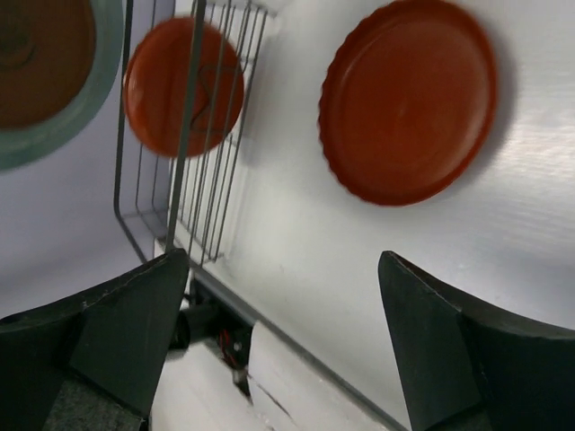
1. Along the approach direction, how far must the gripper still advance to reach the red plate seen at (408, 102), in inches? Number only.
7.5
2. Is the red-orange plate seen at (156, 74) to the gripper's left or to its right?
left
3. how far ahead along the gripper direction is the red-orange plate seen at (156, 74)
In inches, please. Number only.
10.4
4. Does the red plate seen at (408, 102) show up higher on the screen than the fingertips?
yes
